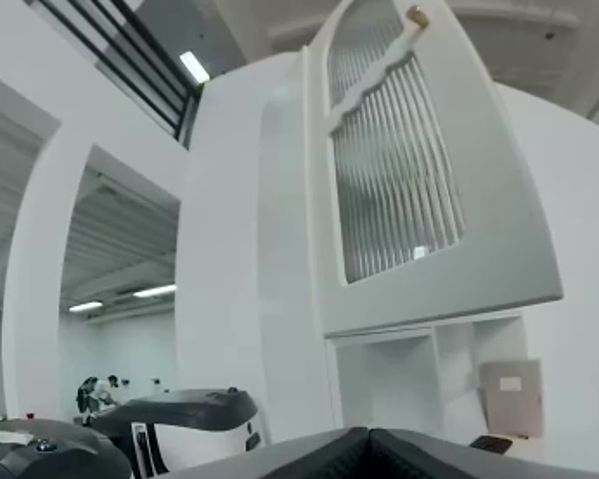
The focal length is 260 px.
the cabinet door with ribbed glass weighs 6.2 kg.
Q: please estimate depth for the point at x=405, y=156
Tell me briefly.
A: Approximately 0.267m.
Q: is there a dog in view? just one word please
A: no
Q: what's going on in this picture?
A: a wide-angle view from a gripper looks up at a white cabinet with a ribbed glass door, with open shelves below it and some machines and a person off to the left.
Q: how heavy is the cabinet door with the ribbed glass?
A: 6.2 kg
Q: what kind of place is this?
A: a large white indoor workspace
